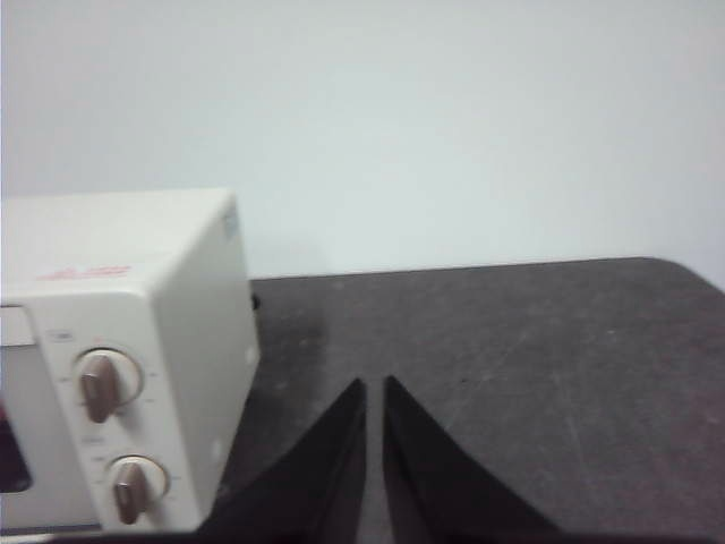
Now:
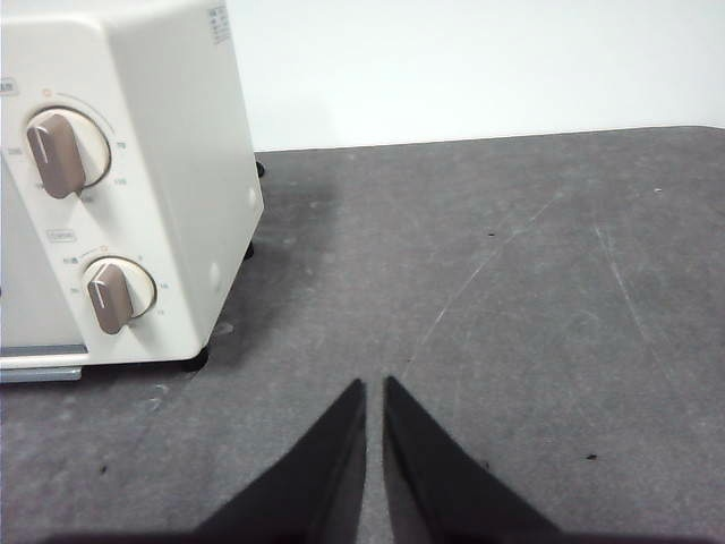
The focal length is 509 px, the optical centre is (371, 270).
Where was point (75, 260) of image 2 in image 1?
[101, 458]
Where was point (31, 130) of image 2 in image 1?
[85, 376]
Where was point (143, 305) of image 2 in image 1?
[156, 494]
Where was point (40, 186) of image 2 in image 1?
[80, 405]
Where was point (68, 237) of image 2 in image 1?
[98, 441]
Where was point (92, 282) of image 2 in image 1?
[117, 484]
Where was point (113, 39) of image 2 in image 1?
[156, 301]
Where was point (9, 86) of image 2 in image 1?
[67, 335]
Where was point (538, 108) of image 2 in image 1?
[506, 242]
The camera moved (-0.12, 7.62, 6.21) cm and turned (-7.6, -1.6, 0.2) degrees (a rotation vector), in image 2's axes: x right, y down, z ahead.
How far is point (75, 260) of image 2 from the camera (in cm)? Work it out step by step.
Same point in image 1: (101, 458)
Lens distortion: small
Corrected for the turn = (101, 458) rotated by (7.6, 1.6, -0.2) degrees = (129, 383)
Shift in y = 383 - 260 = 123 px
Pixels from centre = 383 - 270 = 113 px
Depth = (focal length · move down - pixels from centre · move ahead) / shift = (509 · 7.62 - 113 · 6.21) / 123 = (3878.58 - 701.73) / 123 = 3176.85 / 123 = 25.8 cm
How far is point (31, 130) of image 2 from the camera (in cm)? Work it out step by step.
Same point in image 1: (85, 376)
Lens distortion: small
Corrected for the turn = (85, 376) rotated by (7.6, 1.6, -0.2) degrees = (109, 307)
Shift in y = 307 - 130 = 177 px
Pixels from centre = 307 - 270 = 37 px
Depth = (focal length · move down - pixels from centre · move ahead) / shift = (509 · 7.62 - 37 · 6.21) / 177 = (3878.58 - 229.77) / 177 = 3648.81 / 177 = 20.6 cm
